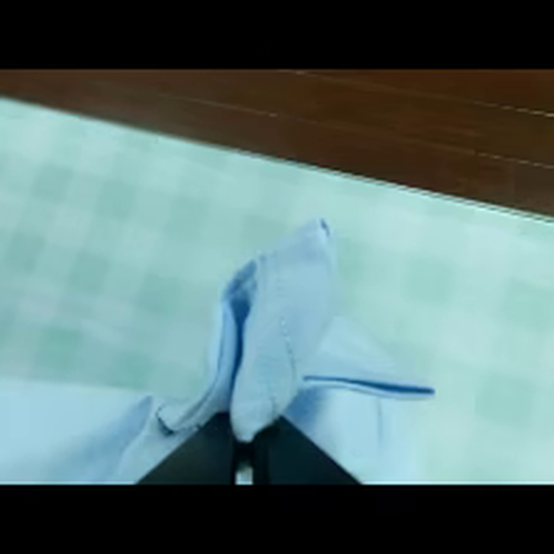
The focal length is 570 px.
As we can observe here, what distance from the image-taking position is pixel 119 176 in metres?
0.59

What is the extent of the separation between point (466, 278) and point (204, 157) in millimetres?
280

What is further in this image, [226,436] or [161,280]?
[161,280]

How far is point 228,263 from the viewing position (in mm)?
543

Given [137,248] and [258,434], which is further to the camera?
[137,248]

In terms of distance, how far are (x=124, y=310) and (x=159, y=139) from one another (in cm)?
18.7

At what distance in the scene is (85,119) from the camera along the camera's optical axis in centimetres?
62.3

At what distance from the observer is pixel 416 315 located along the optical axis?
49.4 cm

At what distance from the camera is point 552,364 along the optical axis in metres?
0.46

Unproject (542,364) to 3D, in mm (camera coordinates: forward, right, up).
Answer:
(460, 244, -46)

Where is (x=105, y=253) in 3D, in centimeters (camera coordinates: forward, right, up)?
(57.1, -13.7, 5.5)

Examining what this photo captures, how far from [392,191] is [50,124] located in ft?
1.23

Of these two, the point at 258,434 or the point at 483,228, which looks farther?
the point at 483,228

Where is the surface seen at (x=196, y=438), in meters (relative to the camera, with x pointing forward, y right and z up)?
(0.159, -0.012, -0.037)

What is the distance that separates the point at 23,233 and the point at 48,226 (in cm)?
2.8

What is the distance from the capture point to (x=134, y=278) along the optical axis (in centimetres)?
55.7

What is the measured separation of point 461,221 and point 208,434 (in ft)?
1.39

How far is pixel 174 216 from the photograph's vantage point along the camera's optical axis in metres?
0.57

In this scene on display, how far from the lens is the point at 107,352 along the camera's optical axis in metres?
0.54

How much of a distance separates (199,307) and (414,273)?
0.20m

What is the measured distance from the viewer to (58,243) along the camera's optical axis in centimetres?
58.6
